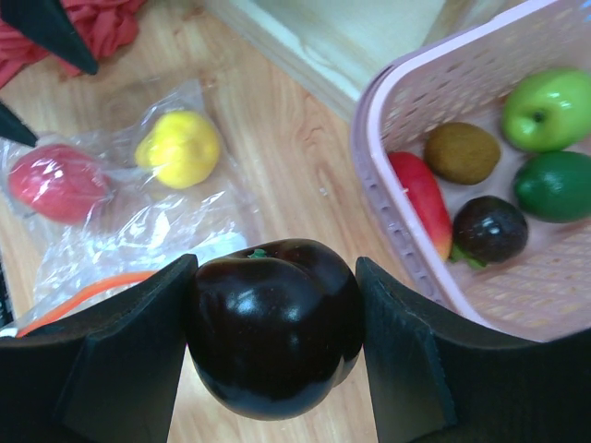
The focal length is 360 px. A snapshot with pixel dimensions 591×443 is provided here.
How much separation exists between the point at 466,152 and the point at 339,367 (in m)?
0.29

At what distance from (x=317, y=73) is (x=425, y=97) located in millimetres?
124

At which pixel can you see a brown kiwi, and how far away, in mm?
[462,152], 338 mm

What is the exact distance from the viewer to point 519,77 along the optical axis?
0.34 metres

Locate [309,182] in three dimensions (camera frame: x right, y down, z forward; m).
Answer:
(0.018, -0.040, 0.391)

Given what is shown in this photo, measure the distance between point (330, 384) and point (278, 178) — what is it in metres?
0.29

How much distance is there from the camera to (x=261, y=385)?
0.11 m

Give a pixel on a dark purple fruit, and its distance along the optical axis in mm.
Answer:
(274,325), 105 mm

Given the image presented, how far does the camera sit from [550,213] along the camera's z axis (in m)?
0.33

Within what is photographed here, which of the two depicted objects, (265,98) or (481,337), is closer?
(481,337)

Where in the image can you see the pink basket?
(388, 111)

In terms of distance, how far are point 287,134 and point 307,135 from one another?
0.02 m

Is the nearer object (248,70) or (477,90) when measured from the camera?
(477,90)

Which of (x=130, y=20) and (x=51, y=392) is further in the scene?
(x=130, y=20)

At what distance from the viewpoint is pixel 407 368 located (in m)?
0.08

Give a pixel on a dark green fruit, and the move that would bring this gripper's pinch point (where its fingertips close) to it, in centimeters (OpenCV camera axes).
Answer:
[554,185], offset (24.1, -5.0, 17.0)

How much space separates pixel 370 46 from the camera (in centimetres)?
40.7

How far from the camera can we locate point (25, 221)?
0.39 metres

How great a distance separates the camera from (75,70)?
15.98 inches

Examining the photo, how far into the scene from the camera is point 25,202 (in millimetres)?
324

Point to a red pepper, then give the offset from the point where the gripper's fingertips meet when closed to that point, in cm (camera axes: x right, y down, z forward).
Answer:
[423,198], offset (12.6, -3.8, 17.9)

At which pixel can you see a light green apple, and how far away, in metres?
(545, 109), 0.325 metres

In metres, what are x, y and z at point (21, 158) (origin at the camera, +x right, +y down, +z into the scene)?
(-0.251, -0.056, 0.329)
